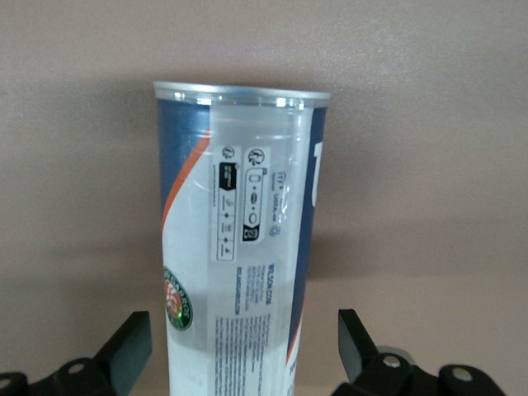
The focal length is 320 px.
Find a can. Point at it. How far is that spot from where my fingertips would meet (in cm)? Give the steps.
Where the fingertips would meet: at (245, 315), depth ~ 16.4 cm
Can: at (239, 239), depth ~ 12.2 cm
Forward = object depth - fingertip depth = 12.2 - 16.4 = -4.2 cm
Right of the fingertips ~ 0.1 cm
Down from the fingertips ~ -4.4 cm
Distance = sqrt(forward**2 + right**2 + down**2) = sqrt((-4.2)**2 + 0.1**2 + (-4.4)**2) = 6.1 cm
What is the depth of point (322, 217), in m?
0.194
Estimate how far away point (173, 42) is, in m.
0.166
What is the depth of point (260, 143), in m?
0.112
